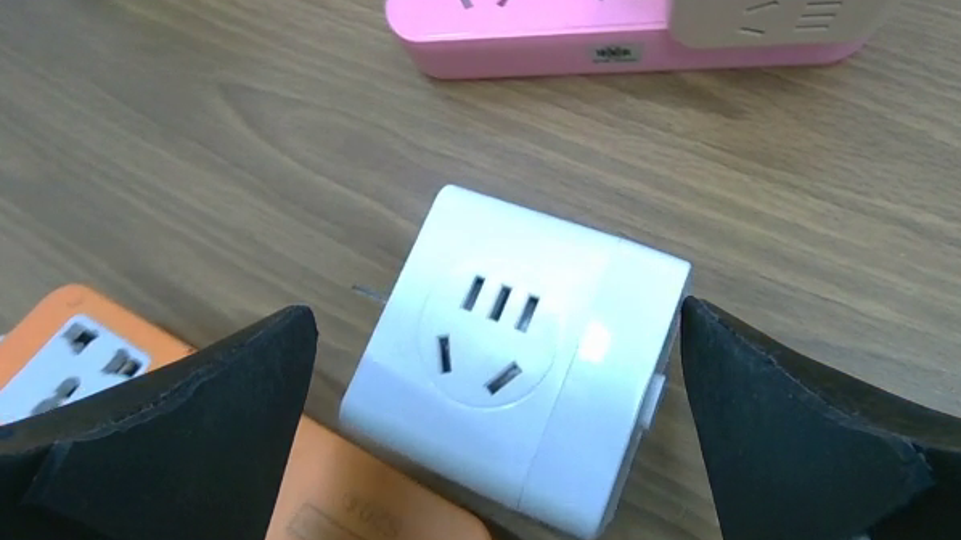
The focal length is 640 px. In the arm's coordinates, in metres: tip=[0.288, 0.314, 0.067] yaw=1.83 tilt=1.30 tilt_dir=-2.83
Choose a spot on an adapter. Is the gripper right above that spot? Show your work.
Adapter: at (523, 336)
Where the gripper would land: (495, 319)
Offset right in the picture ≈ 0.007 m
Offset up in the picture ≈ -0.007 m
Picture right, in the arm's axes = (cos(yaw), sin(yaw)) = (cos(1.83), sin(1.83)) = (-0.256, 0.967)
Picture up, in the arm's axes = (-sin(yaw), cos(yaw)) = (-0.967, -0.256)
Move = offset right · picture right + offset up · picture up = 0.007 · (-0.256, 0.967) + (-0.007) · (-0.967, -0.256) = (0.005, 0.009) m
Target = tip + move = (0.288, 0.314) + (0.005, 0.009) = (0.293, 0.323) m
Distance to move = √(0.005² + 0.009²) = 0.010 m
Lined up (within 0.02 m)? 0.010 < 0.02, so yes
